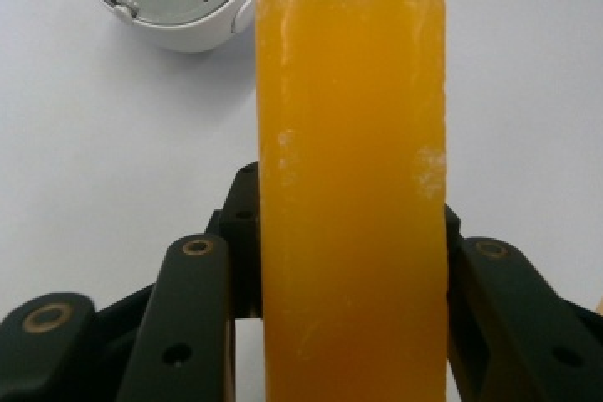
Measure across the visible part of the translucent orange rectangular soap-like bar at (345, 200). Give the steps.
Physical span ≈ 3.6 cm
Opposite edges: (261, 201), (442, 200)
Span in the image = √((442 − 261)² + (201 − 200)²) = 181 px
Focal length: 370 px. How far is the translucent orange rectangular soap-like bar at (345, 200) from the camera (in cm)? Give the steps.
Depth = focal length × physical span ÷ span in the image = 370 × 3.6 ÷ 181 = 7.4 cm
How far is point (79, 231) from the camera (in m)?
0.20
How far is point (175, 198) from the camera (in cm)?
20.4
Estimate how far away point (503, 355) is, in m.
0.06
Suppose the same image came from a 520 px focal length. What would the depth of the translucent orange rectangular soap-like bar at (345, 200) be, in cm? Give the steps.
Depth = focal length × physical span ÷ span in the image = 520 × 3.6 ÷ 181 = 10.3 cm
